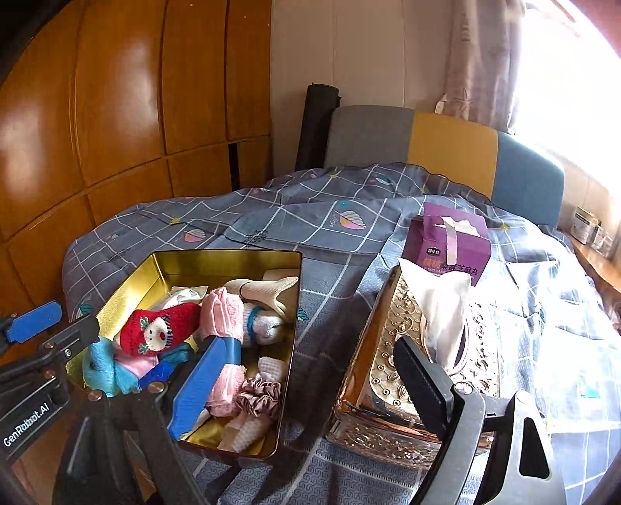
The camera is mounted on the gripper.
> The purple carton at pixel (446,245) — depth? Give it in m. Roughly is fine. Format: JSON
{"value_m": 0.24}
> The gold tin at pixel (171,264) — depth? Give it in m. Roughly is fine. Format: JSON
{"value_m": 0.38}
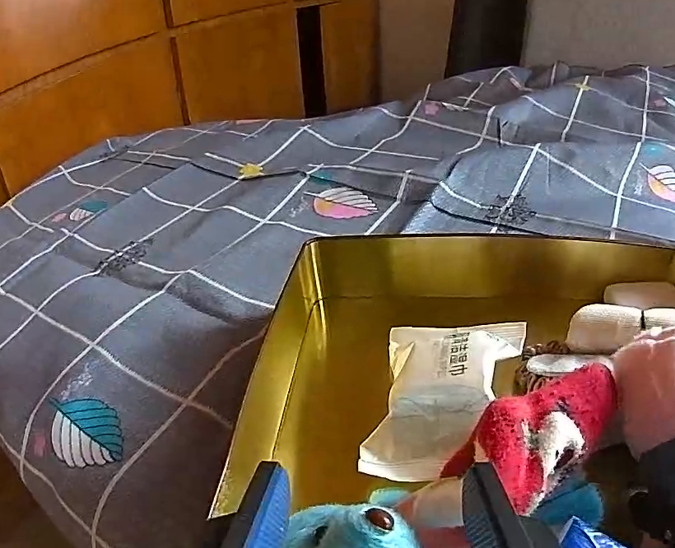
> The bed at pixel (156,276) — depth? Give it in m. Roughly is fine. Format: JSON
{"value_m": 0.43}
> Point (600,188) — depth? Give it in m. Roughly is fine. Format: JSON
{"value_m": 0.49}
